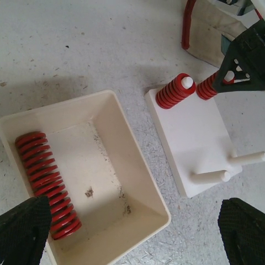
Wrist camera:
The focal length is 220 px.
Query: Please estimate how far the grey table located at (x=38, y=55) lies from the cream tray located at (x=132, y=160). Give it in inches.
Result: ~7.1 inches
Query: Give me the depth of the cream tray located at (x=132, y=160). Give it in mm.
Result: ~226 millimeters
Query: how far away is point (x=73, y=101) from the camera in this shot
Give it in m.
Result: ~0.200 meters
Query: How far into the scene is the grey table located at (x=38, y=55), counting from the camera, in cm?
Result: ~27.4 centimeters
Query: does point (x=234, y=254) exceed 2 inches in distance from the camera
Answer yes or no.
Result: yes
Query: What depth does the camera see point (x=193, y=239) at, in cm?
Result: ~28.9 centimeters
